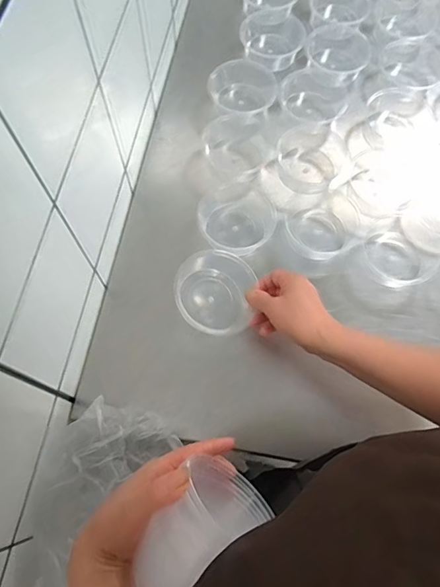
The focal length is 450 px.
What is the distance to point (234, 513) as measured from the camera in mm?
403

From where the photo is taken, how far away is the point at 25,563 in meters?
0.492

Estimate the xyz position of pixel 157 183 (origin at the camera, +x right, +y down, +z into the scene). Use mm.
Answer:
(-91, -160, 655)

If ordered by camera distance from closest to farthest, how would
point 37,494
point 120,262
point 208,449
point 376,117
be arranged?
1. point 208,449
2. point 37,494
3. point 120,262
4. point 376,117

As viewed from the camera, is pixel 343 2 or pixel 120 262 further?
pixel 343 2

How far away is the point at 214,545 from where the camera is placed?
0.346 meters

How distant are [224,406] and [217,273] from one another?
16.8cm

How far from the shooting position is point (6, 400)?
0.456 metres

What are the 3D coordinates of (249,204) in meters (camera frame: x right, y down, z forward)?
(0.042, -0.127, 0.642)

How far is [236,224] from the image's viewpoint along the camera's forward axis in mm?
640

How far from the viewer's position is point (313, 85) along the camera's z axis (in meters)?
0.721

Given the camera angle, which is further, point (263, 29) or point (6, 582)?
point (263, 29)

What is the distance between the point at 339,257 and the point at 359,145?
20.0cm

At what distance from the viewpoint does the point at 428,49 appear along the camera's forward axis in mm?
743

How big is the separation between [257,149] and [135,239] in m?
0.230

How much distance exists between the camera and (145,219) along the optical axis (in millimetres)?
648

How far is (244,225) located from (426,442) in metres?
0.397

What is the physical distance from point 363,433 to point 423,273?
0.226 metres

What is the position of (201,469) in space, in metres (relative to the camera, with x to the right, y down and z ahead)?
(-0.017, 0.162, 0.416)

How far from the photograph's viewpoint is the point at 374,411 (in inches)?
21.52

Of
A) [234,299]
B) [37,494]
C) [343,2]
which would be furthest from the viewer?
[343,2]

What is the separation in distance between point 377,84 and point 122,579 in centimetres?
75.1
